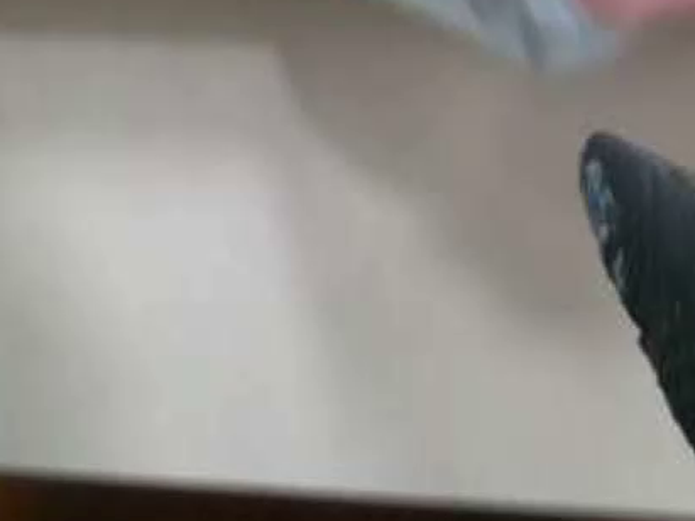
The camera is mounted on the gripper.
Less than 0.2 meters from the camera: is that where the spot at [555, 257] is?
No.
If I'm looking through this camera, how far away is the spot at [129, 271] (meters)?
0.280 meters.
